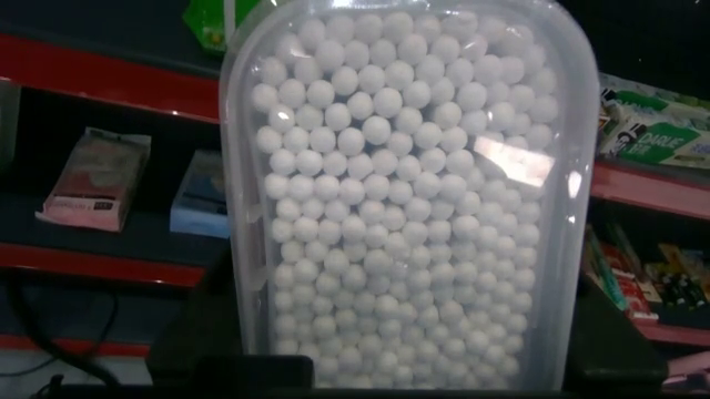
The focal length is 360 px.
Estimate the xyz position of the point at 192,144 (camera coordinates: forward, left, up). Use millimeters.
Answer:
(768, 335, 115)

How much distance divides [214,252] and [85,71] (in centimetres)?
40.1

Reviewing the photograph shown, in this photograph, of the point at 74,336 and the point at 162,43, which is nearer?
the point at 162,43

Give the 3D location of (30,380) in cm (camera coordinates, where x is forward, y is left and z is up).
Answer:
(88.1, 77.3, -43.9)

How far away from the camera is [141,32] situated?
33.8cm

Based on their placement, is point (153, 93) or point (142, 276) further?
point (142, 276)

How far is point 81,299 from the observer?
898 mm

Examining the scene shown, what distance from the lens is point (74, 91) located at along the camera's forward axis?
0.324m

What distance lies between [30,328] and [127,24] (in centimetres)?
85.0

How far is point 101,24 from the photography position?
331 millimetres

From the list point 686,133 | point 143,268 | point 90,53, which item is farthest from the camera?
point 143,268

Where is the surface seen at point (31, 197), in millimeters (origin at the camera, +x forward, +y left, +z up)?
(635, 558, 2)

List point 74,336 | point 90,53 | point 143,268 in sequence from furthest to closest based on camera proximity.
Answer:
point 74,336, point 143,268, point 90,53

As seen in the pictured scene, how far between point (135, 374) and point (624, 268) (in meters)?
1.230

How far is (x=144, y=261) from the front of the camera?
0.633m

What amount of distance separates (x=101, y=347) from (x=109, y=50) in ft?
2.746

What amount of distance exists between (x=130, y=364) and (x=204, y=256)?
1.671 ft

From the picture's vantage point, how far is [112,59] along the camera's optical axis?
31.6 centimetres

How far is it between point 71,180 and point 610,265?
113.6cm

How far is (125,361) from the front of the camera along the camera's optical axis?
92.1 centimetres

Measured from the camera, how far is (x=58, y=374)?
890 mm

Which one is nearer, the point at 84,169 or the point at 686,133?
the point at 686,133

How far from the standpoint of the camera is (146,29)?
343 mm
